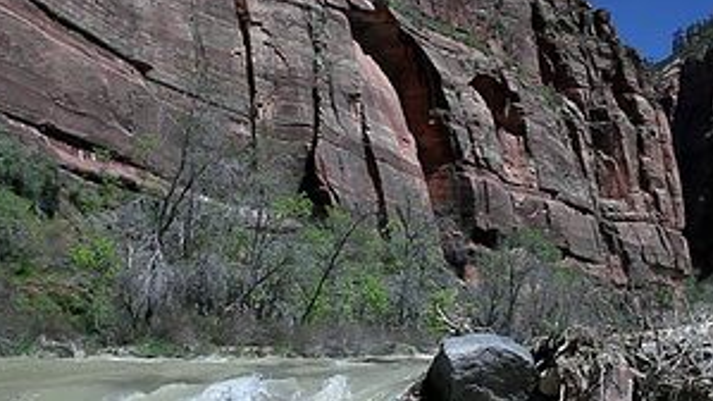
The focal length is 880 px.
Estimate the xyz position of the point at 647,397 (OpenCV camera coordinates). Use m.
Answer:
(3.09, 2.09, 9.16)

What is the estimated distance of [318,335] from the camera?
23.4m

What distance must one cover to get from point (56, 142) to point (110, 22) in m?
6.91

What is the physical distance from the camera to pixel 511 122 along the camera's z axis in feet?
184

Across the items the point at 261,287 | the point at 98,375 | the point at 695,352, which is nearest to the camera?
the point at 695,352

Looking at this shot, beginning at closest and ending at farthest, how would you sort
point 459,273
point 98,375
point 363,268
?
1. point 98,375
2. point 363,268
3. point 459,273

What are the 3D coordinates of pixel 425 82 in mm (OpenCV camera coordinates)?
(4075, -6875, 51119)

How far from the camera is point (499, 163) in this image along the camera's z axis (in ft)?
173

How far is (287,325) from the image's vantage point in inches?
941

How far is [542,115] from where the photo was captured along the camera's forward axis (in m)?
58.8

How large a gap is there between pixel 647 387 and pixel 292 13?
3747cm

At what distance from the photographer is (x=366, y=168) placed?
144ft

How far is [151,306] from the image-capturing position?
22101 mm

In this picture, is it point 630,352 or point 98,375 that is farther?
point 98,375

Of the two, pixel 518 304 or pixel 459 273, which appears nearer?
pixel 518 304

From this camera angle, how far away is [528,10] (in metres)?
64.2

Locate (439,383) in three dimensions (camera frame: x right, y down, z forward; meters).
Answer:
(0.97, 2.10, 10.03)

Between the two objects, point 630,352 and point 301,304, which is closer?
point 630,352

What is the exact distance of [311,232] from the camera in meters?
35.1

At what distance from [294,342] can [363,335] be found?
2866 millimetres

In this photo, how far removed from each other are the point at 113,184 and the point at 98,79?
4.39 metres

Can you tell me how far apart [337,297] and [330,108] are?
15504mm

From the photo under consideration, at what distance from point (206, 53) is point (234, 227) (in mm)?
13670
